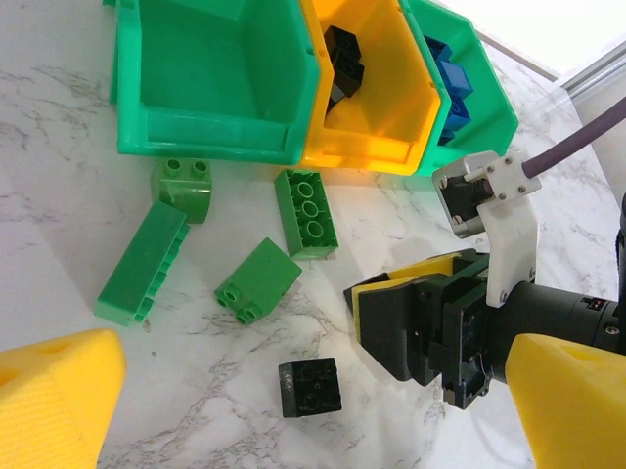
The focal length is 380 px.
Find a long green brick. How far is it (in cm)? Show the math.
Position in the image: (303, 204)
Edges: (282, 218), (329, 208)
Apparent size = √((329 − 282)² + (218 − 208)²) = 48 px
Physical size ≈ 3.6 cm
Distance from the camera = focal length × physical size ÷ apparent size = 380 × 3.6 ÷ 48 = 28.5 cm
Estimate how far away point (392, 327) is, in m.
0.218
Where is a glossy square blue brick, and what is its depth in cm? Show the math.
Position in the image: (453, 73)
Edges: (447, 61), (464, 98)
Apparent size = √((464 − 447)² + (98 − 61)²) = 41 px
Physical size ≈ 4.0 cm
Distance from the camera = focal length × physical size ÷ apparent size = 380 × 4.0 ÷ 41 = 37.1 cm
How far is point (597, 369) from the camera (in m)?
0.072
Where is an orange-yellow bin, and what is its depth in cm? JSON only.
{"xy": [387, 142], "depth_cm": 31.6}
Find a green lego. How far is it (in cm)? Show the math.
Position in the image: (261, 280)
Edges: (233, 311), (286, 255)
Apparent size = √((286 − 233)² + (311 − 255)²) = 77 px
Physical size ≈ 4.8 cm
Distance from the camera = focal length × physical size ÷ apparent size = 380 × 4.8 ÷ 77 = 23.7 cm
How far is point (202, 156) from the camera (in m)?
0.246
